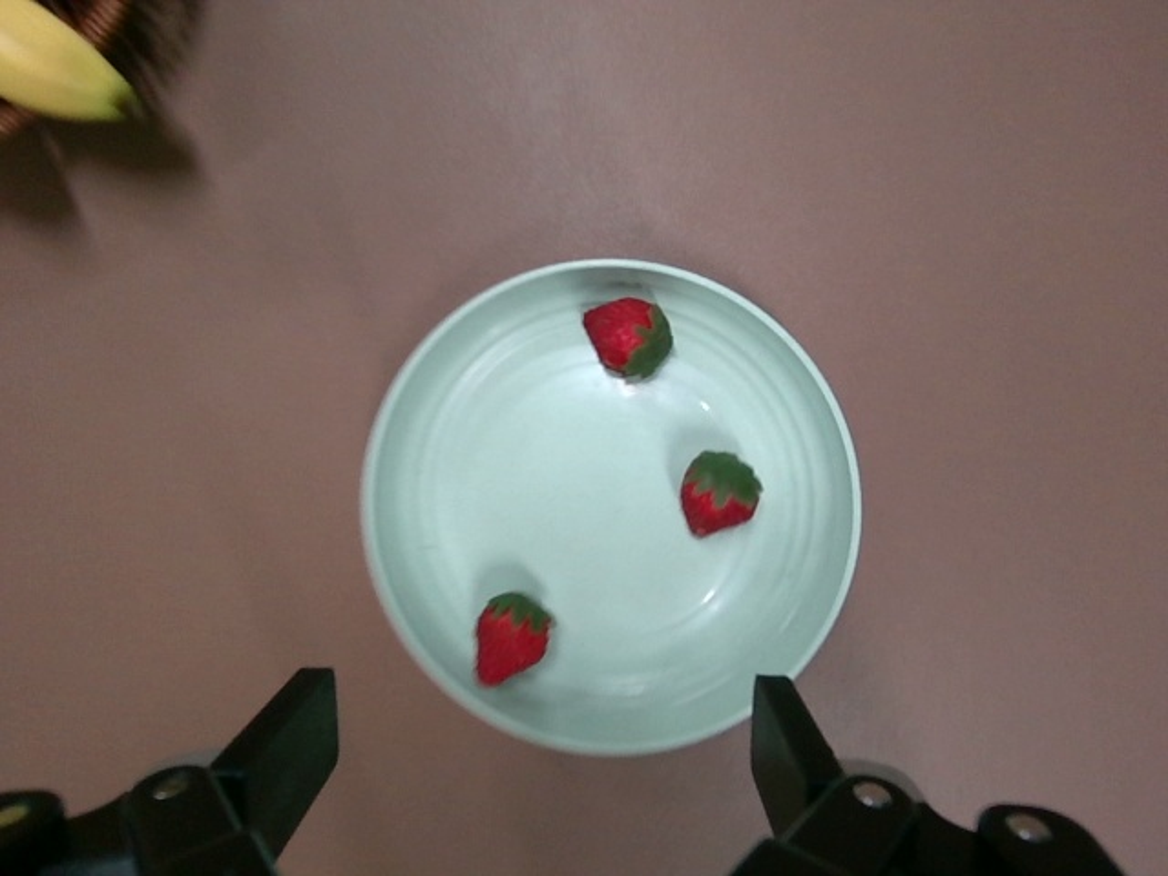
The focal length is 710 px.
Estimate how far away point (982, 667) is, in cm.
29.8
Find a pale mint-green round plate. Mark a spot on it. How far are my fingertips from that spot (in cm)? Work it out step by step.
Where the fingertips would meet: at (545, 713), depth ≈ 16.4 cm
Pale mint-green round plate: at (411, 546), depth ≈ 30.3 cm
Ahead = object depth - fingertip depth = 30.3 - 16.4 = 13.9 cm
Right of the fingertips ≈ -6.6 cm
Down from the fingertips ≈ -1.9 cm
Straight-line distance = √(ahead² + right² + down²) = √(13.9² + (-6.6)² + (-1.9)²) = 15.5 cm
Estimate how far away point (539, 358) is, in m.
0.299
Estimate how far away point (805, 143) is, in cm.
28.9
